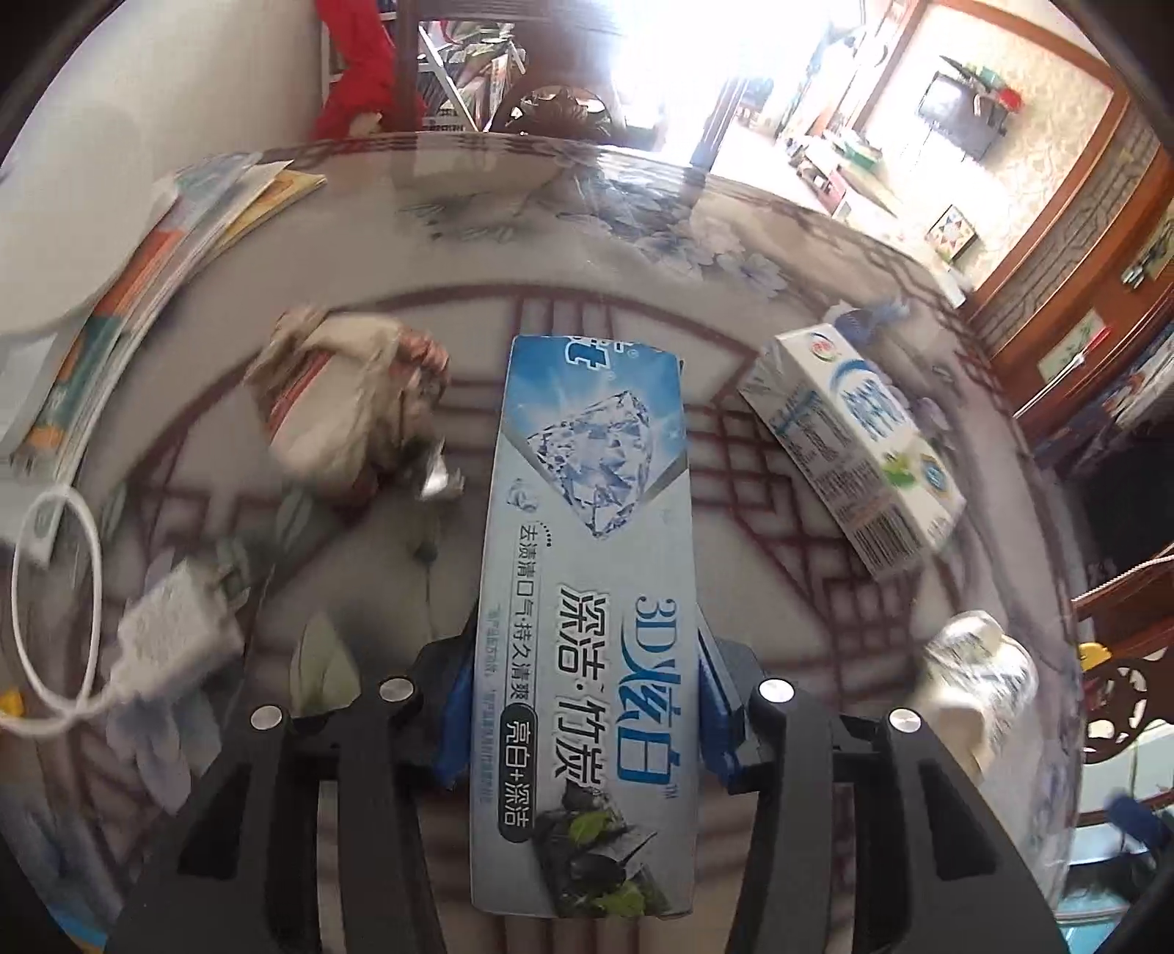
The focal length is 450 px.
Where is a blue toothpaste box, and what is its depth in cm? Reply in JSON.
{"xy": [585, 684], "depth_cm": 8.5}
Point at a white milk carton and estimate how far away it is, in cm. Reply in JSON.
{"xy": [821, 398], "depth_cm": 15.9}
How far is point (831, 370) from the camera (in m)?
0.166
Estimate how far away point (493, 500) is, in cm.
10.1
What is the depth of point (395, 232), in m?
0.210
